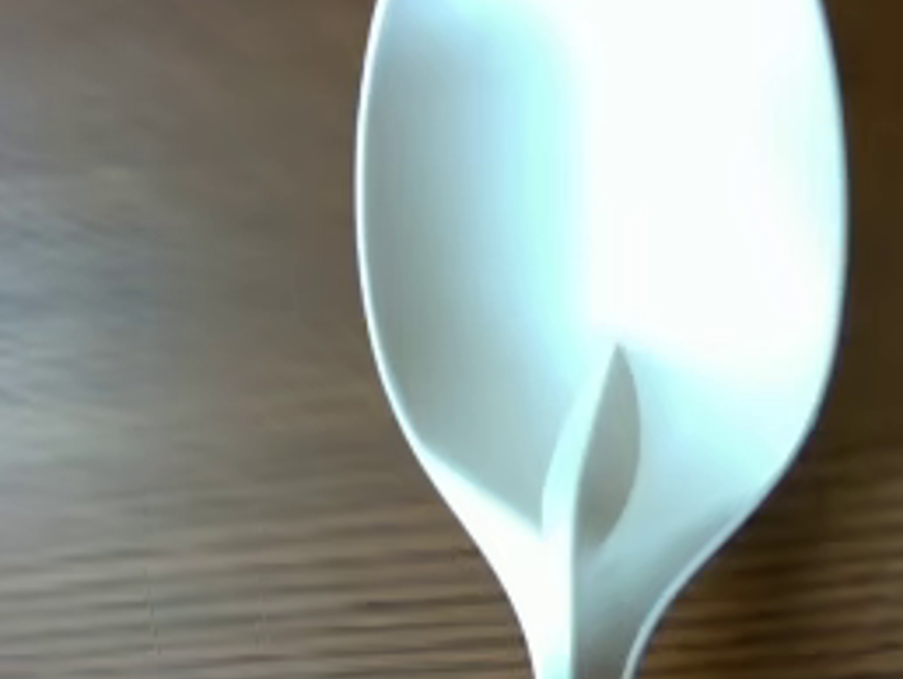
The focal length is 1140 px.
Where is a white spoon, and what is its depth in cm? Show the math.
Pixel: (603, 183)
Endpoints: (386, 388), (820, 388)
Size in the image = 820 - 386 = 434 px
Real size ≈ 3.5 cm
Distance from the camera = focal length · real size / size in the image = 1140 · 3.5 / 434 = 9.2 cm
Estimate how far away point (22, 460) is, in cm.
11.7
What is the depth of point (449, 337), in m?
0.094
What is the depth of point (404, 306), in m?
0.094
